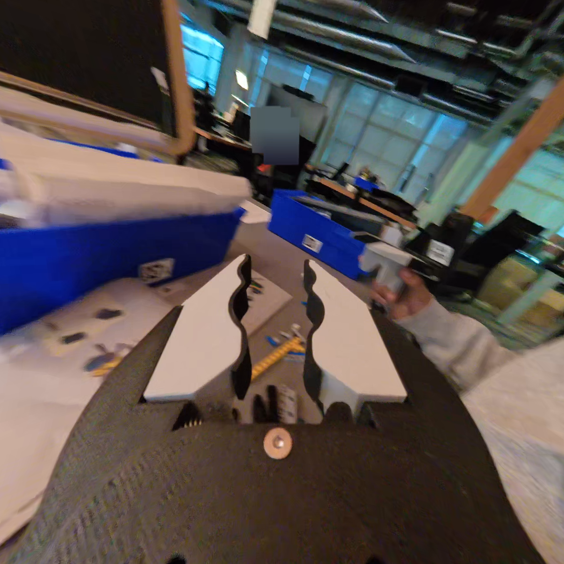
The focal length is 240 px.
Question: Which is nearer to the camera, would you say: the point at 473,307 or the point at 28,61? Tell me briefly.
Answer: The point at 28,61 is closer to the camera.

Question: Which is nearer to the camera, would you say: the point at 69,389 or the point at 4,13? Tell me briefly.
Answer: The point at 69,389 is closer to the camera.

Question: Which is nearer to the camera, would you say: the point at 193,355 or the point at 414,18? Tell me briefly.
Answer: The point at 193,355 is closer to the camera.

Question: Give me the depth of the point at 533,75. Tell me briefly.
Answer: 305.1 centimeters, roughly.

